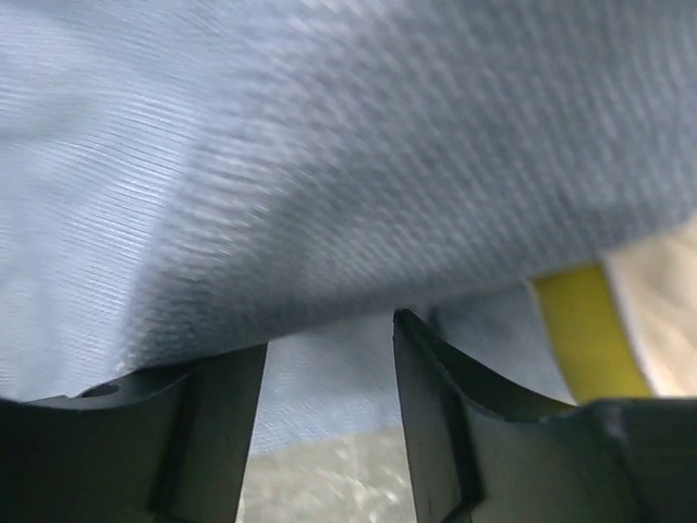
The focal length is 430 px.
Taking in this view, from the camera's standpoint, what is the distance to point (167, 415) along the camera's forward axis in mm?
71

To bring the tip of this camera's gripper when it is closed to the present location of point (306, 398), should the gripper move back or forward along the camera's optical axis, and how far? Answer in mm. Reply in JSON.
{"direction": "forward", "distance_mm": 76}

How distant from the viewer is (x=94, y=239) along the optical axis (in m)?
0.20

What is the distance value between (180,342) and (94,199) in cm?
13.4

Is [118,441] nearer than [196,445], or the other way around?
[118,441]

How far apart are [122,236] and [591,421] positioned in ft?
0.68

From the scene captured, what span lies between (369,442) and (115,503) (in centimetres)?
18.3

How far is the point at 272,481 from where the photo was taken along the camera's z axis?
0.24 meters

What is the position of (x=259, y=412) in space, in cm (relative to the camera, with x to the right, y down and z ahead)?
(-4.7, 8.0, 23.1)

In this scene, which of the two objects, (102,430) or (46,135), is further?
(46,135)

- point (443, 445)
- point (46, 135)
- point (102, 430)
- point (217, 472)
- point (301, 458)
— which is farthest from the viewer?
point (301, 458)

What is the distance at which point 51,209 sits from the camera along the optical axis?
0.20 metres

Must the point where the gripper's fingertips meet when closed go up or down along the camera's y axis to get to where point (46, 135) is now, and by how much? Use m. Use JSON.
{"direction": "up", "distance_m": 0.077}

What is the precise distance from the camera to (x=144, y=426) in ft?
0.21

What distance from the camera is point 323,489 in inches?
9.46

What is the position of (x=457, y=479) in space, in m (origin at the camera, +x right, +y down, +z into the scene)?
(0.017, 0.034, 0.066)

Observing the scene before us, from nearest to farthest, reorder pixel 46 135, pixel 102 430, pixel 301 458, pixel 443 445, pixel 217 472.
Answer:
pixel 102 430
pixel 443 445
pixel 217 472
pixel 46 135
pixel 301 458

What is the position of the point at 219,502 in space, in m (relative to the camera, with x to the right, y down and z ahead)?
(-0.030, 0.056, 0.099)

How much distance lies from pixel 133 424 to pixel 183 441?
2.0 cm

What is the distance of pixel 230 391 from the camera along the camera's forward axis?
0.348 feet

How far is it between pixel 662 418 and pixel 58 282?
0.25m

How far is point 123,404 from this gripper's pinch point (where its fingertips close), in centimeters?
9.1

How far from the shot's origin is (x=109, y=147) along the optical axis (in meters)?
0.19

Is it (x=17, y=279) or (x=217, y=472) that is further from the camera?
(x=17, y=279)

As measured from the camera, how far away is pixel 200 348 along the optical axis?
0.10 meters

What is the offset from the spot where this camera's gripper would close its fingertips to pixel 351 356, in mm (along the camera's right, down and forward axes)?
(8, 28, 63)

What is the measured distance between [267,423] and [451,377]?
17.4 cm
